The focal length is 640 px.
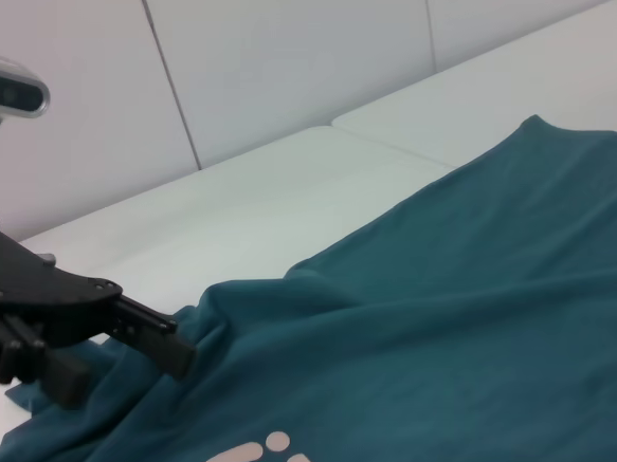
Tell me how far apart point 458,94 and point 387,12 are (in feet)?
0.531

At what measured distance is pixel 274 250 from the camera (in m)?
0.576

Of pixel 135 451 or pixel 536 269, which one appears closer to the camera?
pixel 135 451

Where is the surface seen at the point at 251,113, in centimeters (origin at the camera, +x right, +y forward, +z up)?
(-7.5, 84.7, 15.5)

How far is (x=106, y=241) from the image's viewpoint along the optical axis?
2.262ft

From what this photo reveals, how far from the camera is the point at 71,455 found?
1.263 feet

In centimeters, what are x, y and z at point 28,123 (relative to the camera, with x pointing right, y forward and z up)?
(-31.2, 72.3, 12.0)

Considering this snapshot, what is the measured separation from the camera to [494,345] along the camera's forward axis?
39.0cm

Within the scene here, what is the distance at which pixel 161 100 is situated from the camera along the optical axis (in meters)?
0.786

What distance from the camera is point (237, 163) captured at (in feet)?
2.670

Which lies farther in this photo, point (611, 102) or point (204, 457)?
point (611, 102)

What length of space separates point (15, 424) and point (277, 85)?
0.547m

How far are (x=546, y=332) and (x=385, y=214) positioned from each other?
0.711 feet

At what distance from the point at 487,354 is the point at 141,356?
0.228 m

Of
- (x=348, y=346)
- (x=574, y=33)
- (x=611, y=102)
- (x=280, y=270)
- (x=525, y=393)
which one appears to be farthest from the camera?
(x=574, y=33)

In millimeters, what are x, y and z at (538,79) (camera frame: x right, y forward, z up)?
(289, 810, 191)

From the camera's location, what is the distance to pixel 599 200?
51.1 cm

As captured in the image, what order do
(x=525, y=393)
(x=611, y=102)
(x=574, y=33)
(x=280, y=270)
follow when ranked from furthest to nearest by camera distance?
(x=574, y=33) > (x=611, y=102) > (x=280, y=270) > (x=525, y=393)

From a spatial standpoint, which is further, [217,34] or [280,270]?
[217,34]

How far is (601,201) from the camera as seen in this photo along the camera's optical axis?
1.669 feet

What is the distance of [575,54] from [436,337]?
2.012ft

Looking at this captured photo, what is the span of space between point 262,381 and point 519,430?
156mm

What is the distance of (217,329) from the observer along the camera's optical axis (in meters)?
0.451
